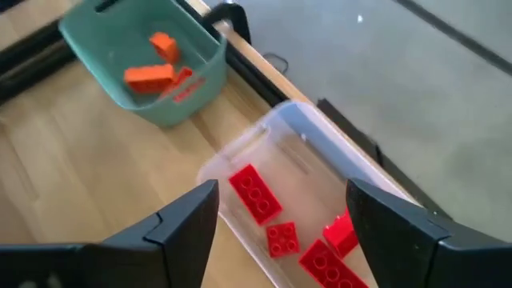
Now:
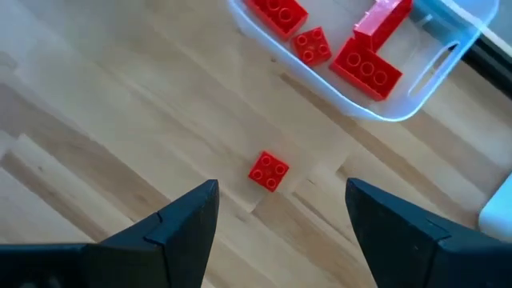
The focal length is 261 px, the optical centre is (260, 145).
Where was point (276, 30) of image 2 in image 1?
[251, 219]
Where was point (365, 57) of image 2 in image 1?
[331, 262]
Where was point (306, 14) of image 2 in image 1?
[280, 209]
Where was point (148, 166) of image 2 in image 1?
out of view
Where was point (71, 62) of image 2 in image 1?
[77, 205]
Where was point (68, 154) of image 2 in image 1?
out of view
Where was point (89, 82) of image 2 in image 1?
[83, 226]
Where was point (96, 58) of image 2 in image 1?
[97, 206]
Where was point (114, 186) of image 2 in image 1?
out of view
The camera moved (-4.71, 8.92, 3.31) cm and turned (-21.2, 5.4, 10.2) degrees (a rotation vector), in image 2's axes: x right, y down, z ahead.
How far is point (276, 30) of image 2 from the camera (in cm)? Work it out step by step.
Match in image 1: (251, 219)
Lens distortion: small
Without the rotation = (251, 219) rotated by (21.2, -5.4, -10.2) degrees = (231, 124)
Disparity in y = 124 − 30 = 94 px
Pixels from centre = 124 − 145 = -21 px
Depth = (focal length × move down − pixels from centre × move ahead) / disparity = (261 × 8.92 − (-21) × 3.31) / 94 = (2328.12 − (-69.51)) / 94 = 2397.63 / 94 = 25.5 cm
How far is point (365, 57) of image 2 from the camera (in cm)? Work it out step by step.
Match in image 1: (331, 262)
Lens distortion: small
Without the rotation = (331, 262) rotated by (21.2, -5.4, -10.2) degrees = (310, 147)
Disparity in y = 147 − 57 = 90 px
Pixels from centre = 147 − 145 = 2 px
Depth = (focal length × move down − pixels from centre × move ahead) / disparity = (261 × 8.92 − 2 × 3.31) / 90 = (2328.12 − 6.62) / 90 = 2321.5 / 90 = 25.8 cm
